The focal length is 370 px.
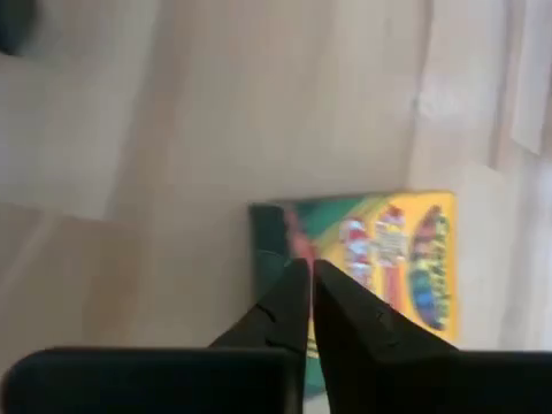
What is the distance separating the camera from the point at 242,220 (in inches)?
5.91

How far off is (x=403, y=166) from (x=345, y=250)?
7.4 cm

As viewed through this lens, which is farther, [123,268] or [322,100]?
[322,100]

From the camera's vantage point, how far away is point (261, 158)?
0.507ft

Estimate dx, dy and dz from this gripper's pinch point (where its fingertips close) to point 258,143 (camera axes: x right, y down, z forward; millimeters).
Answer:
(-19, -45, 45)

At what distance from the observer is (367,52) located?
185 millimetres

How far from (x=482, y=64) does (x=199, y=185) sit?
0.20m

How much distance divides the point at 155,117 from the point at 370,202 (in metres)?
0.09

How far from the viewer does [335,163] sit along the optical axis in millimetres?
174

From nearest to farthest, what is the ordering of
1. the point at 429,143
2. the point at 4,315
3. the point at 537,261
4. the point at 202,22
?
the point at 4,315, the point at 202,22, the point at 429,143, the point at 537,261

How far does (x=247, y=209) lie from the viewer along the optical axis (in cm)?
15.1

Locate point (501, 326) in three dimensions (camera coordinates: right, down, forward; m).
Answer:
(0.152, 0.080, 0.246)

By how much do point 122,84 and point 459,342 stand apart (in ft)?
0.74

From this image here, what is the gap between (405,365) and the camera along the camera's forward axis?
52mm

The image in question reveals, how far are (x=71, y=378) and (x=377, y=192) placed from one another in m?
0.17

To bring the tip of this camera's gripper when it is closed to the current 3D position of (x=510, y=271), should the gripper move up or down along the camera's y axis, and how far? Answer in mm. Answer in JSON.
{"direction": "down", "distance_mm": 25}

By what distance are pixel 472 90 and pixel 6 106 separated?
0.24m

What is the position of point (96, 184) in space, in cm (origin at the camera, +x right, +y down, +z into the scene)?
(-6.0, -0.7, 12.4)

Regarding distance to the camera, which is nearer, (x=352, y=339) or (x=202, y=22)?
(x=352, y=339)

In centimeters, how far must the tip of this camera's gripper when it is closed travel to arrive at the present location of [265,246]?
4.3

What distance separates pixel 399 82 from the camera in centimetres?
19.6

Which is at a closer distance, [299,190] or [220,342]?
[220,342]

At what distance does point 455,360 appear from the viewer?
0.126 feet

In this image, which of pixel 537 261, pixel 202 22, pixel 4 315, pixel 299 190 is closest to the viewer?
pixel 4 315

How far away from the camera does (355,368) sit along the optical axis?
0.222ft

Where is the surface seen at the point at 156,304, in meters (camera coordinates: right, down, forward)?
(-0.043, 0.035, 0.133)

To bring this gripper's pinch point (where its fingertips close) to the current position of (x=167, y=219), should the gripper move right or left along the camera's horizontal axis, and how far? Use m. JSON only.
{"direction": "left", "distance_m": 0.051}
